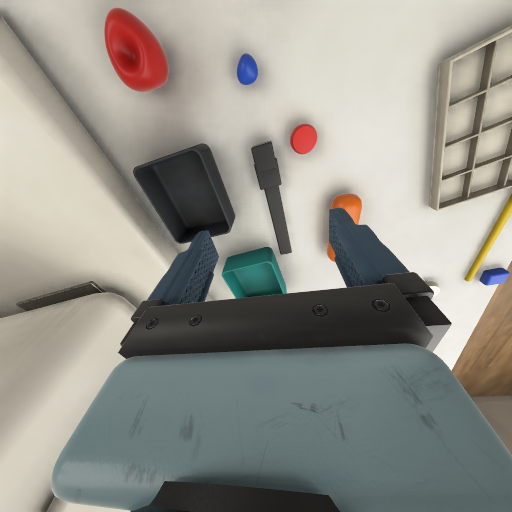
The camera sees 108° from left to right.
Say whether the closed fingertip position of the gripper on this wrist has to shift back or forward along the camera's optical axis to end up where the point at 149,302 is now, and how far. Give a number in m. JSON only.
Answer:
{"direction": "back", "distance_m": 0.060}

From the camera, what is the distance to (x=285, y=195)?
269mm

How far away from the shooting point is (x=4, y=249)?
0.298 metres

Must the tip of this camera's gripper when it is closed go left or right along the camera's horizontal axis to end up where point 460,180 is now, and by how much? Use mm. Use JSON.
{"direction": "right", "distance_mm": 254}

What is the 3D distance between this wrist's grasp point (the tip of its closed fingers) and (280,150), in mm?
145

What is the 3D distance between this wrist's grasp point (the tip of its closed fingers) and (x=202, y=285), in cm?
6.5

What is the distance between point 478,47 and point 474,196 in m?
0.157

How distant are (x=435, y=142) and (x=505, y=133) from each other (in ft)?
0.236

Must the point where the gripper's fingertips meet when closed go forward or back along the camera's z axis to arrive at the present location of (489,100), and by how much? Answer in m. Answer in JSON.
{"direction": "forward", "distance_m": 0.040}

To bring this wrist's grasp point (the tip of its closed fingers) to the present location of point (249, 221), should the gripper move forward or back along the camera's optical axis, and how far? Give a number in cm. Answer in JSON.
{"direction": "forward", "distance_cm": 14.5}

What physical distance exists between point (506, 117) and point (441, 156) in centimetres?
6.7

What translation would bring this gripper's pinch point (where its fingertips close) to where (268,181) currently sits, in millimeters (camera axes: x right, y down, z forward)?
(6, -82, 94)

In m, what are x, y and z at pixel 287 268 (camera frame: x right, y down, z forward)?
(0.060, 0.024, 0.351)

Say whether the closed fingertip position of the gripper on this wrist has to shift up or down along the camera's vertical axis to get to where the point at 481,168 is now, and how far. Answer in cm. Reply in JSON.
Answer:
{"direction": "up", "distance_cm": 9.1}

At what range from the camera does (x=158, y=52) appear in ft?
0.547

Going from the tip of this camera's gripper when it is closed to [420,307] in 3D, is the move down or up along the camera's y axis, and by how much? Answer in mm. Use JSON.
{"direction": "down", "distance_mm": 35}

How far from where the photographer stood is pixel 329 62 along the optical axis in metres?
0.186

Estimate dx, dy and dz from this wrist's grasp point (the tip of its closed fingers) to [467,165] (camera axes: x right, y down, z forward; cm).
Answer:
(24.9, -9.4, 7.4)

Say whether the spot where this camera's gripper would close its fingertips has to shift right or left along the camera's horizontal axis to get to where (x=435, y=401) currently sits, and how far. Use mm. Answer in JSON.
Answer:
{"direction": "right", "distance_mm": 25}

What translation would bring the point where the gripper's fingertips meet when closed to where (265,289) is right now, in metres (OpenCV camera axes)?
(0.010, 0.087, 0.232)
